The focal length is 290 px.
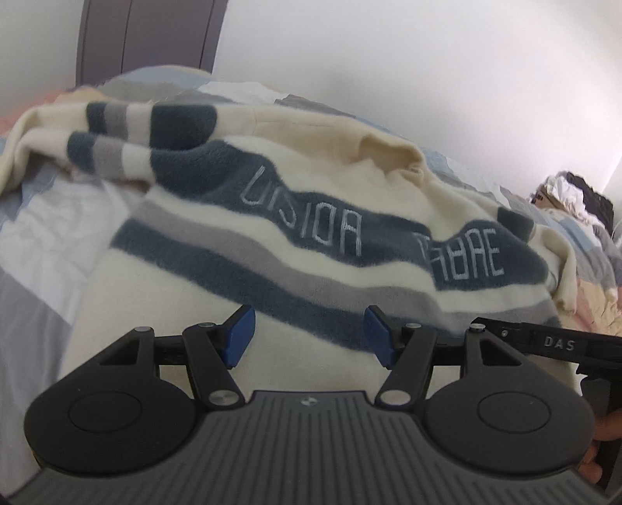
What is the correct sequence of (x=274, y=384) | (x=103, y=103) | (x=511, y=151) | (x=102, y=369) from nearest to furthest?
(x=102, y=369)
(x=274, y=384)
(x=103, y=103)
(x=511, y=151)

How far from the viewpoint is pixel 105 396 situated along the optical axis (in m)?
0.051

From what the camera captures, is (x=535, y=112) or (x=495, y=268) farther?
(x=535, y=112)

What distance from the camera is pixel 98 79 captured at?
1.067 meters

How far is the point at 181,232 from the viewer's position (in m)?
0.201

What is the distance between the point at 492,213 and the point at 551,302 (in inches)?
5.88

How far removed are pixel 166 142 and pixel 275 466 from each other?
32.2 cm

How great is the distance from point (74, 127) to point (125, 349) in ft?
1.042

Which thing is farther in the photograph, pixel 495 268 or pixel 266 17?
pixel 266 17

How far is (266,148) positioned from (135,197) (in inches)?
5.97

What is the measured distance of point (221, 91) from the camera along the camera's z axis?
1.924 feet

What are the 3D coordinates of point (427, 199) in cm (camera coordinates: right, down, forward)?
(16.6, -6.8, 39.7)

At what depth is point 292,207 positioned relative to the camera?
279mm

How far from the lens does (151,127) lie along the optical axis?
266mm

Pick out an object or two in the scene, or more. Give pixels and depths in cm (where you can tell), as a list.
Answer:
- cream fleece sweater [311,218]: 28.1 cm
- patchwork quilt [47,233]

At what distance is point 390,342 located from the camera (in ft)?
0.338

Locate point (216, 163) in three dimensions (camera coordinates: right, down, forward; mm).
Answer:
(-91, -79, 260)

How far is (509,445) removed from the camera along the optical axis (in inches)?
1.50
